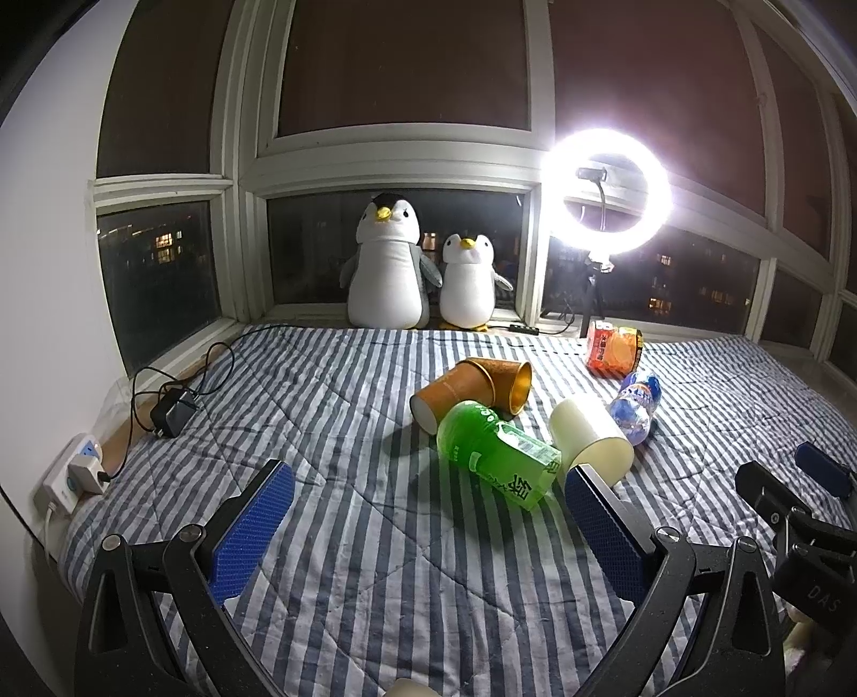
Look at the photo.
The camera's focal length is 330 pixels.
For the green bottle versus the cup at (468, 380), closer to the camera is the green bottle.
The real width of the green bottle is roughly 58 mm.
The cup at (468, 380) and the green bottle at (474, 439) are 98 mm apart.
